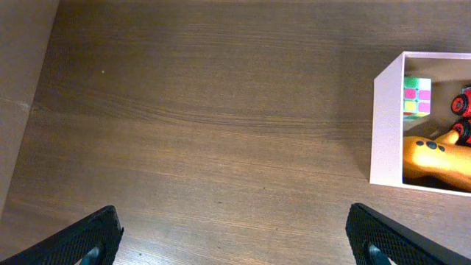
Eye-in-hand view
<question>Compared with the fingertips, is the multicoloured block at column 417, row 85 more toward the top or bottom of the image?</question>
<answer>The multicoloured block at column 417, row 85 is closer to the top edge than the fingertips.</answer>
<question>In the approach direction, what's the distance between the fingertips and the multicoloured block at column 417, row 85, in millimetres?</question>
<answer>Still 285 millimetres.</answer>
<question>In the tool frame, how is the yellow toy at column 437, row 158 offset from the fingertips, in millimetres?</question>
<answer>You'd move 281 millimetres right, 106 millimetres down and 211 millimetres forward.</answer>
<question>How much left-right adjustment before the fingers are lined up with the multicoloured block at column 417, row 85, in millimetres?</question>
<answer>I'd say 276 millimetres right.</answer>
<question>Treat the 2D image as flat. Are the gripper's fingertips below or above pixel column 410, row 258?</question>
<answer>In the 2D image, the gripper's fingertips are above pixel column 410, row 258.</answer>
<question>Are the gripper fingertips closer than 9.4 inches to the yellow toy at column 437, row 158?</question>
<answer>no</answer>
